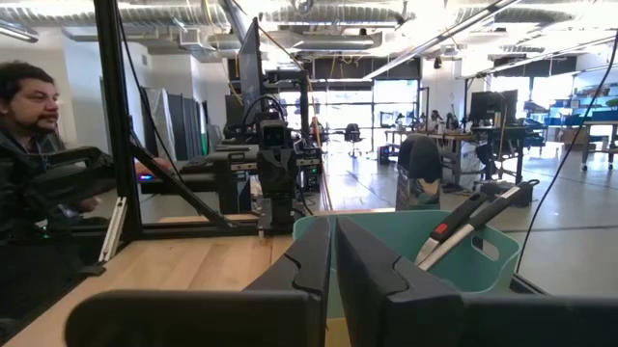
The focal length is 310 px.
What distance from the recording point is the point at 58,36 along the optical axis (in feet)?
12.643

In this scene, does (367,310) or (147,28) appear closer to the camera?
(367,310)

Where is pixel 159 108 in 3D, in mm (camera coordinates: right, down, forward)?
(-2069, -946, 4400)

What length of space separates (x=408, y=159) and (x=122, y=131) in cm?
59.7

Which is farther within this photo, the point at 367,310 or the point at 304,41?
the point at 304,41

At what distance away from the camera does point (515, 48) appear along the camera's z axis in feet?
15.746

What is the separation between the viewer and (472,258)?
450mm

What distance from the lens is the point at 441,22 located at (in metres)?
4.036

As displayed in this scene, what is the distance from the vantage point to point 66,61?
3.913m

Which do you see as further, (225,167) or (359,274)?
(225,167)

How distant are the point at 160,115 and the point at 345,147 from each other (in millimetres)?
2775

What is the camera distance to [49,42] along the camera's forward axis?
3844mm

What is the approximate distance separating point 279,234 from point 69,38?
477.2cm

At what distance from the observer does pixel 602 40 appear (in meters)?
4.387

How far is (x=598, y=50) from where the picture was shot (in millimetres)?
4725

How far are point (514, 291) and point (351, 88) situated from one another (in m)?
4.859

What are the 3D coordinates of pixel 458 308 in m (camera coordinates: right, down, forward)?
(0.019, 0.016, 0.038)
